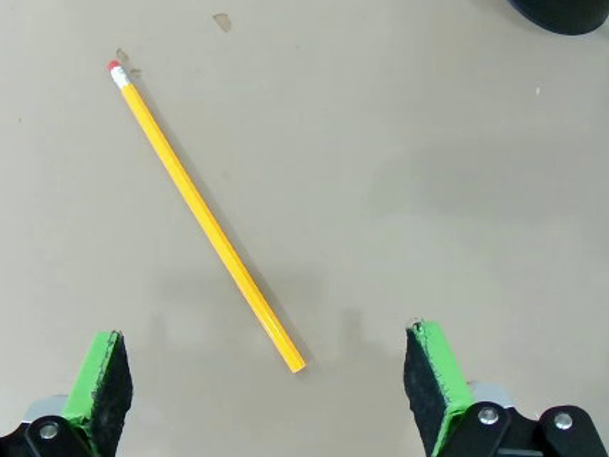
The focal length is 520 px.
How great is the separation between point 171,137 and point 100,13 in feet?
0.29

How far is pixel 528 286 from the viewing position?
0.24 metres

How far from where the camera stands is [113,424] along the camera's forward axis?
0.12 meters

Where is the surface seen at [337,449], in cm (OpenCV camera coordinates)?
(1.8, 11.0, 24.2)

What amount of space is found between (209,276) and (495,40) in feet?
0.63

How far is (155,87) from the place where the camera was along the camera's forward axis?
0.838ft

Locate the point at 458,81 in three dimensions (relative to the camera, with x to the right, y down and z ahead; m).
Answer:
(0.080, -0.073, 0.247)

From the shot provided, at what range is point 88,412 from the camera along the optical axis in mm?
102

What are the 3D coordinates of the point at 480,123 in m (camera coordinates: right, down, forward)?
(0.089, -0.051, 0.246)

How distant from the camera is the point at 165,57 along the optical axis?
0.839 ft

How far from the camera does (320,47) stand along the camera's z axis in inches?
9.91

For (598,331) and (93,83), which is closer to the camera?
(598,331)

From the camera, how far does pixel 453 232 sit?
0.24 metres

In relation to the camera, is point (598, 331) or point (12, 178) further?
point (12, 178)

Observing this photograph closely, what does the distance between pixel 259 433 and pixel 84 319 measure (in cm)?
10.8

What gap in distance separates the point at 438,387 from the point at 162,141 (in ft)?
0.61

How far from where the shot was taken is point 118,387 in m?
0.13

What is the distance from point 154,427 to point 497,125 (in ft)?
0.76

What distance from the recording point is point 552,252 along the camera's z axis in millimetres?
241

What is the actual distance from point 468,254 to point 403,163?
55mm
